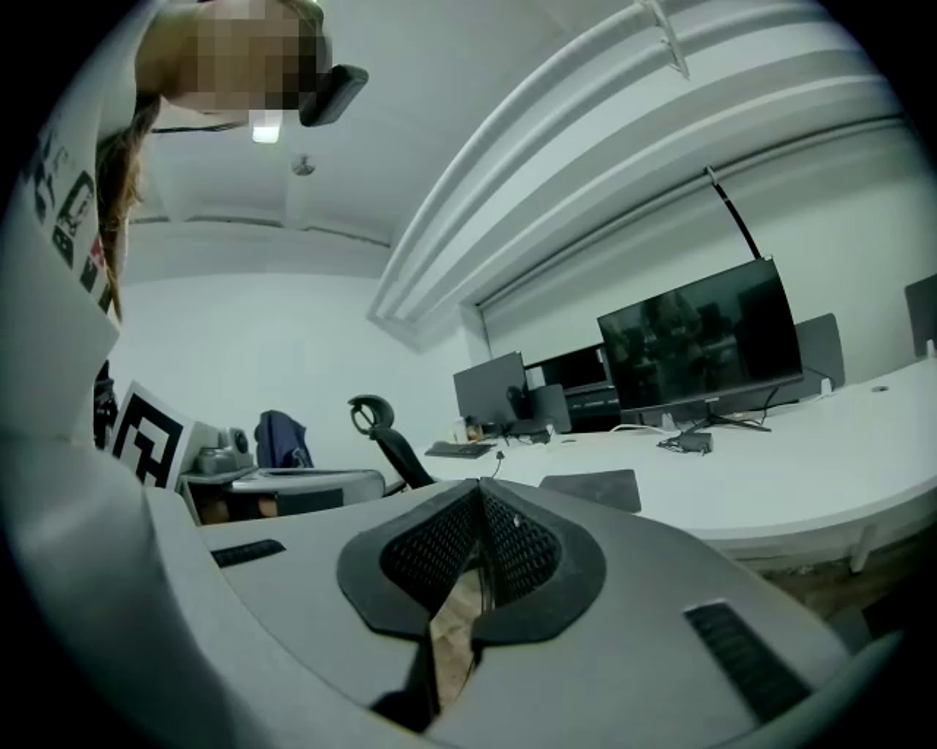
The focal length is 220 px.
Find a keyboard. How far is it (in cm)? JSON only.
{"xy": [444, 448], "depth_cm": 121.0}
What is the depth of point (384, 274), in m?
1.46
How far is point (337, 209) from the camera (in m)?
1.86
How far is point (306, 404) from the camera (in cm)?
151.9
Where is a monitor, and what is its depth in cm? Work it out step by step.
Pixel: (492, 388)
Opposite edges: (487, 363), (497, 422)
Apparent size = sqrt((497 - 487)**2 + (422 - 363)**2) = 60 px
Physical size ~ 33.7 cm
Depth = focal length * physical size / apparent size = 220 * 33.7 / 60 = 123.6 cm
